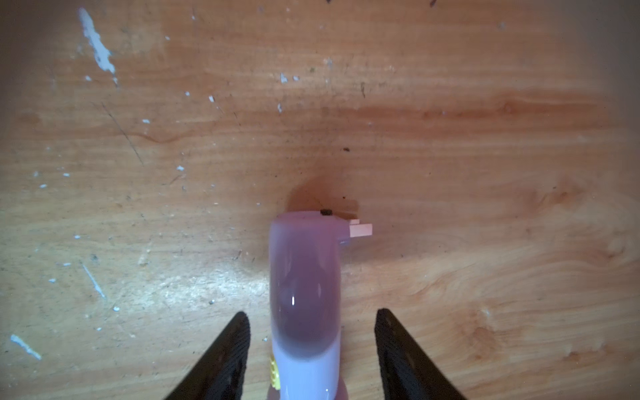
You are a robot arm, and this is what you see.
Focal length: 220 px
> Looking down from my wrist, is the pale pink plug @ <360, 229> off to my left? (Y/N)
N
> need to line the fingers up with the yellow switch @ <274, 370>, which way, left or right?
left
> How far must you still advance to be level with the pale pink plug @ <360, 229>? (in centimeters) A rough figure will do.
5 centimeters
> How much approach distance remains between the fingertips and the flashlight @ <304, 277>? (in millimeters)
13 millimeters
